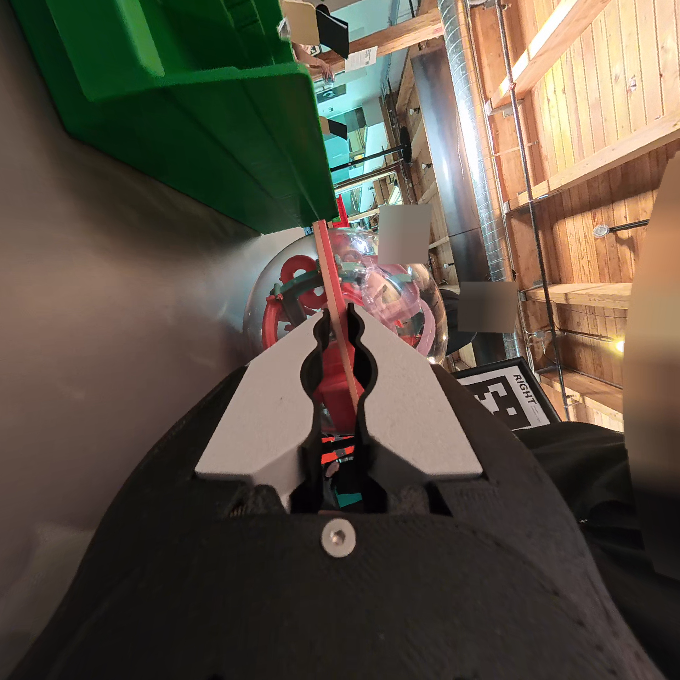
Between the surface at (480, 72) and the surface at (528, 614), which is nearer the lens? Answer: the surface at (528, 614)
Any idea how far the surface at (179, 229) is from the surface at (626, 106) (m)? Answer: 3.95 m
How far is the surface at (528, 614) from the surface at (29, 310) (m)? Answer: 0.14 m
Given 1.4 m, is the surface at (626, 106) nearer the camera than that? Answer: no
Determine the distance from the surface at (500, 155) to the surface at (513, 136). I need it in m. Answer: 0.31 m
